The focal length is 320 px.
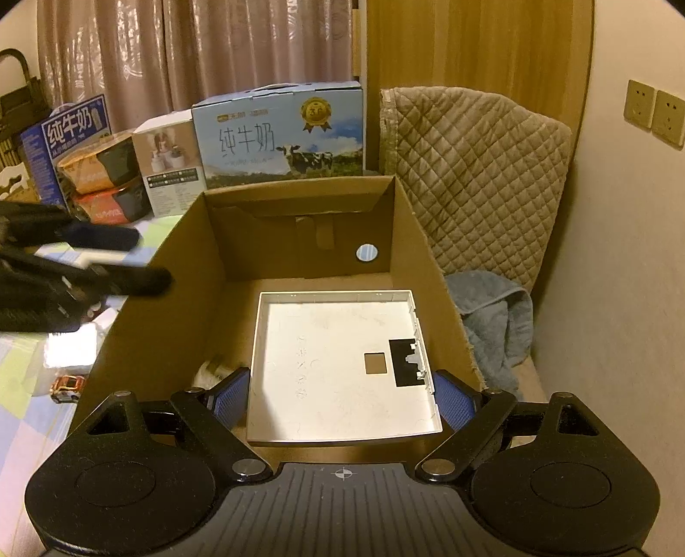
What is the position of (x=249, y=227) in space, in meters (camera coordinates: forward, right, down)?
(0.343, -0.101, -0.057)

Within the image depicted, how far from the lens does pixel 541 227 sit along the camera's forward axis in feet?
1.992

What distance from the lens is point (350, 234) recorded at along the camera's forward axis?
1.168 feet

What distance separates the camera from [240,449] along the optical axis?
61mm

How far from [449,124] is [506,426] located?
1.903 ft

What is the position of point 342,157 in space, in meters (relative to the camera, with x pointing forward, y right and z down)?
(0.492, 0.000, -0.192)

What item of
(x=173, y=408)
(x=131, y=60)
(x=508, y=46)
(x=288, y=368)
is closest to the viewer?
(x=173, y=408)

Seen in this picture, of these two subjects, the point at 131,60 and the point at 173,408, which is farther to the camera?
the point at 131,60

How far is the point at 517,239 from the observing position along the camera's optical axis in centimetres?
63.2

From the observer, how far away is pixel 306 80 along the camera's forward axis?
1184 mm

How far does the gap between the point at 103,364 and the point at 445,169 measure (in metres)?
0.595

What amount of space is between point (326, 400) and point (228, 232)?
269 millimetres

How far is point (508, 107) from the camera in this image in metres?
0.496

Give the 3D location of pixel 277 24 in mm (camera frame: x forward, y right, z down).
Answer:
(1020, -267, -1058)

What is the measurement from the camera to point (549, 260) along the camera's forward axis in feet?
2.378

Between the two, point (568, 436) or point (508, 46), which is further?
point (508, 46)

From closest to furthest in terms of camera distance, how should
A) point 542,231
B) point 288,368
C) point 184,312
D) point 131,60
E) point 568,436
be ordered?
point 568,436 < point 288,368 < point 184,312 < point 542,231 < point 131,60

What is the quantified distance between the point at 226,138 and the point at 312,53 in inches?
38.87

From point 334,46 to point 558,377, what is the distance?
4.721ft

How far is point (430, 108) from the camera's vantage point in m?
0.519

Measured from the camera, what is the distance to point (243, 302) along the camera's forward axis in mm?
362

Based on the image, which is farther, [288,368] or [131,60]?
[131,60]

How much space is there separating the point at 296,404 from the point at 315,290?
0.252 m
